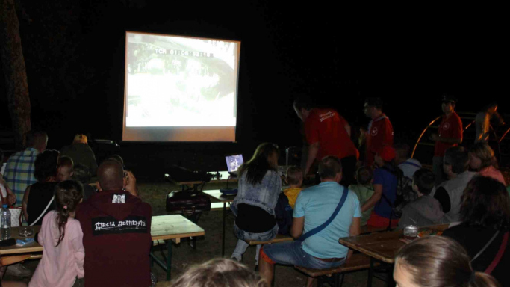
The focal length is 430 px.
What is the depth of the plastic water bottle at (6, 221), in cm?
347.3
